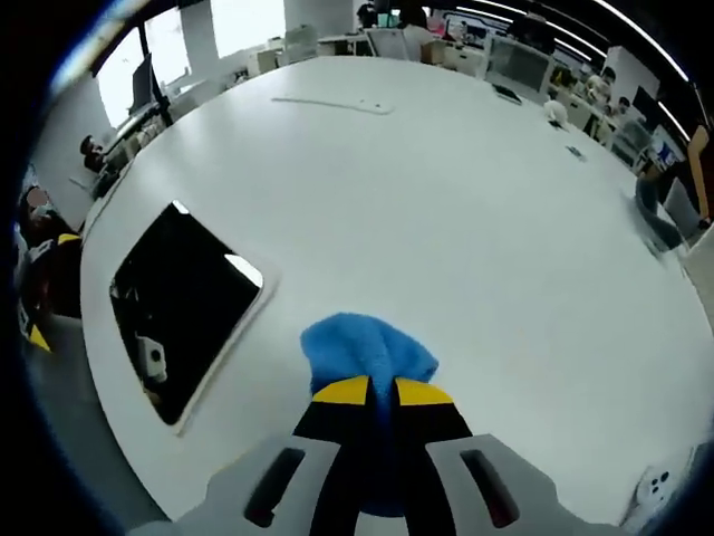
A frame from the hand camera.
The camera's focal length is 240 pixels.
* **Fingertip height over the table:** 17 mm
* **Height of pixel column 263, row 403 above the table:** 0 mm
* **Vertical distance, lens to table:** 155 mm
